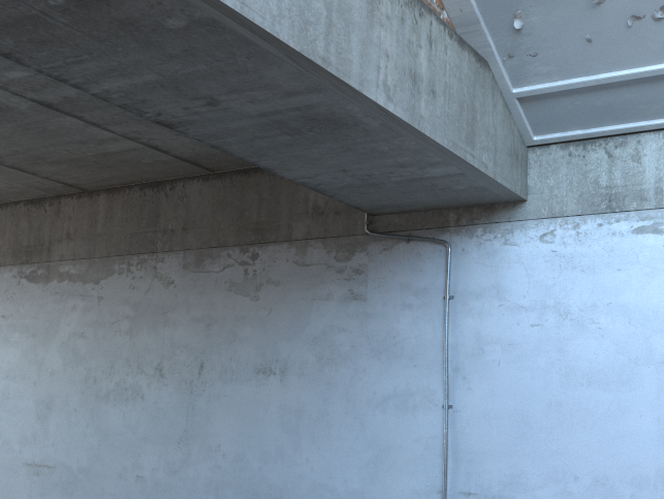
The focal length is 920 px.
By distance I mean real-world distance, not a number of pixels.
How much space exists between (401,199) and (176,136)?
5.32 ft

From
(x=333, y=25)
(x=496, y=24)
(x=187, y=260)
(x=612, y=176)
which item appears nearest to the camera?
(x=333, y=25)

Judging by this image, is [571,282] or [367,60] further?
[571,282]

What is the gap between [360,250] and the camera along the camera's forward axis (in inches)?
249

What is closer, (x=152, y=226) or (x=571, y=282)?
(x=571, y=282)

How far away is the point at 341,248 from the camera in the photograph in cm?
642

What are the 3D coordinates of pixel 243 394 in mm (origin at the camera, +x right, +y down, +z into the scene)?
(-648, 1055, 6631)

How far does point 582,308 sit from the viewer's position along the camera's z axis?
18.0ft

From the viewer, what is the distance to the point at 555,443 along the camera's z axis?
5415mm

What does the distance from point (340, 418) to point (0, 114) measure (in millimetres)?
2996

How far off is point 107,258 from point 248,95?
154 inches

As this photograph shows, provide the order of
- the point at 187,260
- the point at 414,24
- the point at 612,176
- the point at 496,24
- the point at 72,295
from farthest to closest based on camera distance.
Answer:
the point at 72,295, the point at 187,260, the point at 612,176, the point at 496,24, the point at 414,24

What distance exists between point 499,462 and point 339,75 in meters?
2.84

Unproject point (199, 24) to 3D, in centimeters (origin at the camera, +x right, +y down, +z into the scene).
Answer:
(-48, -81, 334)

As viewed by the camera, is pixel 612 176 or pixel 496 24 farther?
pixel 612 176

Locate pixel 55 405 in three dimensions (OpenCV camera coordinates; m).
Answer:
(-2.33, 1.31, 7.60)

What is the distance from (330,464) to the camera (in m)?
6.16

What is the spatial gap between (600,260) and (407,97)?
183cm

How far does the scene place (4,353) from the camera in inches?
316

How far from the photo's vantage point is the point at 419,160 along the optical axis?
4971mm

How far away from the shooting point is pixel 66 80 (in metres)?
3.92

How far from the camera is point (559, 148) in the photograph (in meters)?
5.73

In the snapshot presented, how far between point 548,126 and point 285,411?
2.62 m
